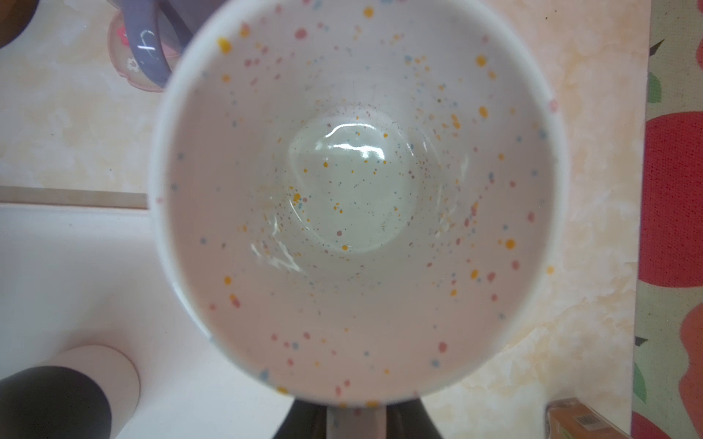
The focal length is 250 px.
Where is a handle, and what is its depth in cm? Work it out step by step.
Position in the image: (350, 423)
Endpoints: (326, 422), (386, 422)
Size in pixels = 386 − 326 = 60 px
Physical size ≈ 1.4 cm
Depth = focal length × physical size / size in pixels = 250 × 1.4 / 60 = 5.8 cm
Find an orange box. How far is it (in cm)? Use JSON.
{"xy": [575, 421], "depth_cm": 21.9}
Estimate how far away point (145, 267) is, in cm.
18.9
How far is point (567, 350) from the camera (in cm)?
24.5
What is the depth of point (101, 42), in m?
0.187
